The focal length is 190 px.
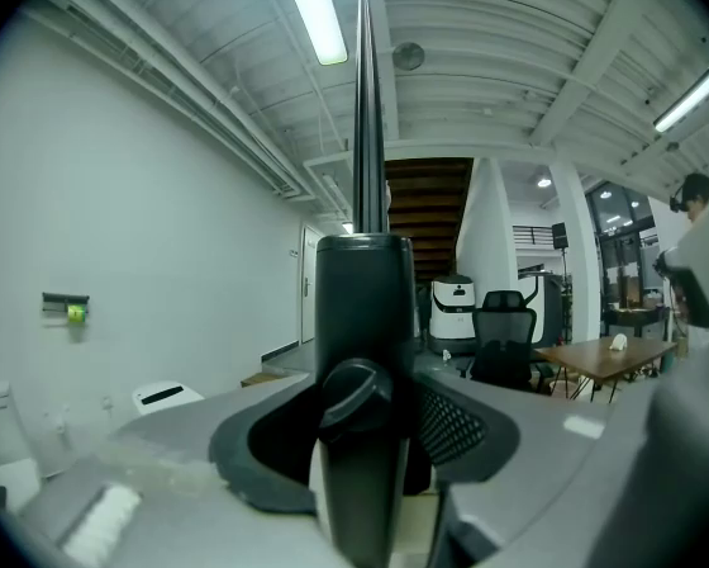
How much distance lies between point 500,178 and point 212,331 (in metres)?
3.351

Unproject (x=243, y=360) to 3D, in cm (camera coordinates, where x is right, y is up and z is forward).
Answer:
(-121.0, -85.0, 186.4)

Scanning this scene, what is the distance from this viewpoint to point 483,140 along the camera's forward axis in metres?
1.439

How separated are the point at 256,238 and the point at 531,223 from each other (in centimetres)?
854.5

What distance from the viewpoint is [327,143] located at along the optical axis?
1.926 m

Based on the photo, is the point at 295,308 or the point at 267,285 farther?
the point at 295,308

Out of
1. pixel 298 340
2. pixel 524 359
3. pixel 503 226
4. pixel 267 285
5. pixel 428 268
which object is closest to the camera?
pixel 524 359

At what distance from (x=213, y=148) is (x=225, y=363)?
7.046 ft

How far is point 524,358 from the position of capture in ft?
3.700

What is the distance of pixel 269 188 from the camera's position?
2295 millimetres

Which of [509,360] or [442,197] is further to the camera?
[442,197]

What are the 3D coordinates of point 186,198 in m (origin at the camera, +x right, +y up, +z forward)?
(-1.440, 0.714, 1.234)

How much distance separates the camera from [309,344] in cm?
309.7

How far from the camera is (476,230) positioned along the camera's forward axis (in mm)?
2274

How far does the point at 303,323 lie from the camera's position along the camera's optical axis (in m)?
3.106

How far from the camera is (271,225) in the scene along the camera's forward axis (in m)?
2.398

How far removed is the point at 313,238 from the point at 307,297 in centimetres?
110.0
